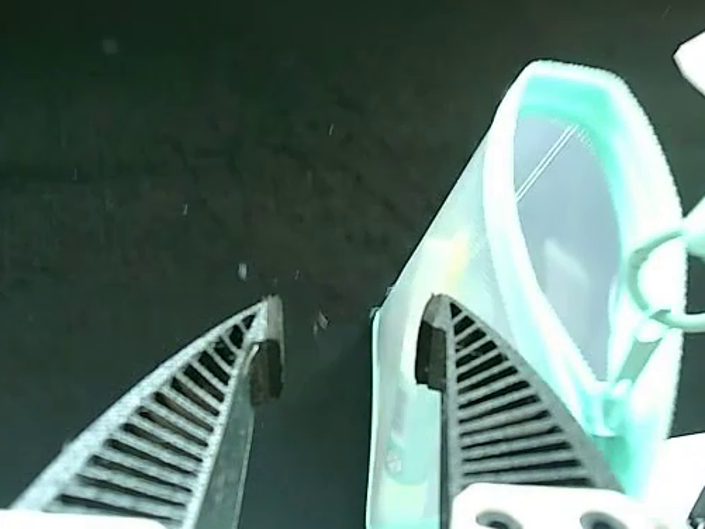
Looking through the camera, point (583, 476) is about 9.1 centimetres away.
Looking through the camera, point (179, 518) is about 8.3 centimetres away.
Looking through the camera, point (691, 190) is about 41.0 centimetres away.
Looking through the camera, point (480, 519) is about 8.1 centimetres away.
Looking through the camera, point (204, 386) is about 11.3 centimetres away.
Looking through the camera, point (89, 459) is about 9.1 centimetres away.
